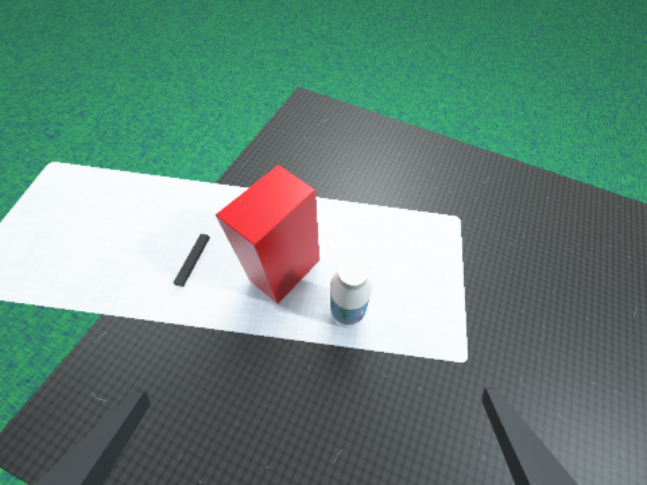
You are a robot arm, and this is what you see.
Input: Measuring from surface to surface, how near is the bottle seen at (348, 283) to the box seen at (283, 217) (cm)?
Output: 5
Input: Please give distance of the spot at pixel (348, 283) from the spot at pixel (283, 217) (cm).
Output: 9
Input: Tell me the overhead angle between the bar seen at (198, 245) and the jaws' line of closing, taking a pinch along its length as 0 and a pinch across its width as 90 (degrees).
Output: 77
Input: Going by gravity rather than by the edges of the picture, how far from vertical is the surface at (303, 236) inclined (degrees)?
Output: 0
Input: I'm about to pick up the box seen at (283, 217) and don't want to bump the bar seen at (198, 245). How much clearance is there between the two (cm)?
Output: 8
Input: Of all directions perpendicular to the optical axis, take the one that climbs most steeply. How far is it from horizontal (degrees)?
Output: 30
